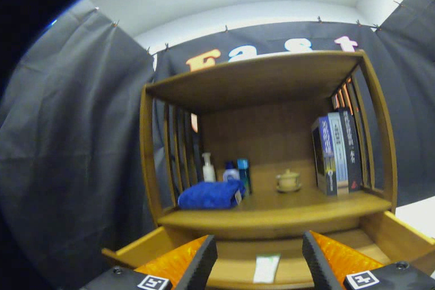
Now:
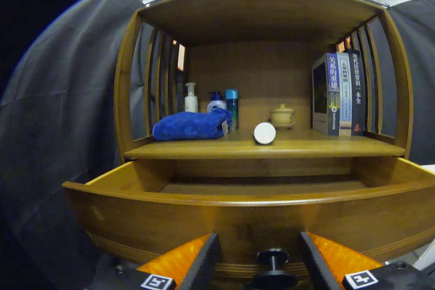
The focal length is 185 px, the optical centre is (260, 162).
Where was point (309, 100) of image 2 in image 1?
[312, 160]
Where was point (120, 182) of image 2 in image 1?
[149, 236]
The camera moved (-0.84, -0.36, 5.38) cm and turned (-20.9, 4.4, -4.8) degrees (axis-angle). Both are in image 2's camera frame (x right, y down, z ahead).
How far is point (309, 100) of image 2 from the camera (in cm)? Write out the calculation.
In image 1: (312, 160)
Lens distortion: too large to triangulate
Depth ~ 59.6 cm
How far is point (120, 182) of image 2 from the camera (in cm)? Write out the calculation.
In image 1: (149, 236)
Lens distortion: too large to triangulate
Depth ~ 24.1 cm
